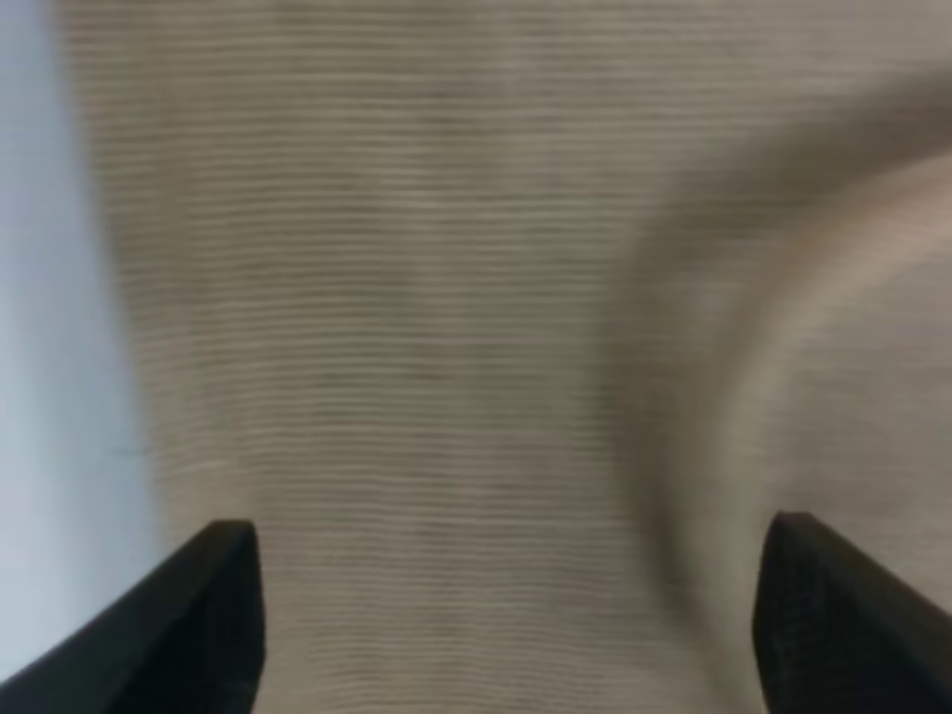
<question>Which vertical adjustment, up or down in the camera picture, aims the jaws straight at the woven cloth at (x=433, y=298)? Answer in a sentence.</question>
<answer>Shift up, then it points at the woven cloth at (x=433, y=298).</answer>
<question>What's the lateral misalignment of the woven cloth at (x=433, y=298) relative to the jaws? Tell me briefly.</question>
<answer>Probably 1.2 cm to the left.</answer>
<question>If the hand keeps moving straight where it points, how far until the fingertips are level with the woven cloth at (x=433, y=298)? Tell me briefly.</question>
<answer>Approximately 5.2 cm.</answer>
